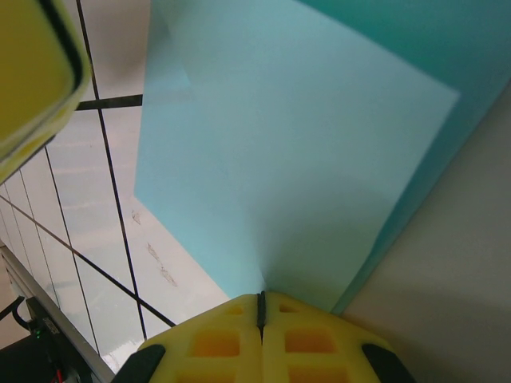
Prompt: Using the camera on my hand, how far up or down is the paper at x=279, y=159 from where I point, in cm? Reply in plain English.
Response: In the wrist view, the vertical jog that puts the tool tip in line with the paper is 4.5cm up.

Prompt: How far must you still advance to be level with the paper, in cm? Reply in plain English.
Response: The along-axis distance from the fingertips to the paper works out to 0.6cm.

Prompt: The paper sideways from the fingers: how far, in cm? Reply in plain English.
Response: Relative to the jaws, the side-to-side position of the paper is 0.4cm right.

